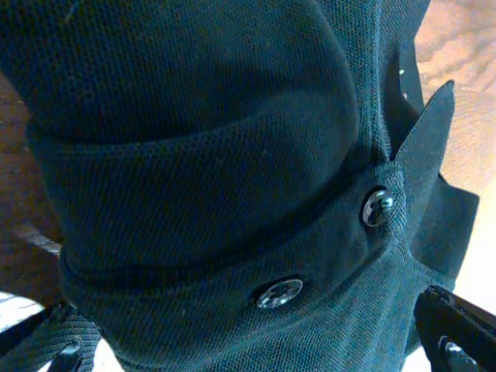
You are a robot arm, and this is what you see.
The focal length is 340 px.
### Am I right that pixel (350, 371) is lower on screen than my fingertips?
Yes.

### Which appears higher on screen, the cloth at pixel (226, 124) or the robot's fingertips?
The cloth at pixel (226, 124).

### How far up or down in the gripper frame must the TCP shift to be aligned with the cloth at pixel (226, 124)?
2.1 in up.

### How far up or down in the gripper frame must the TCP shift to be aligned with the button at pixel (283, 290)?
0.6 in up.

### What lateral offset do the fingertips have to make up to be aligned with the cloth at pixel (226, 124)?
0.2 in to the left.

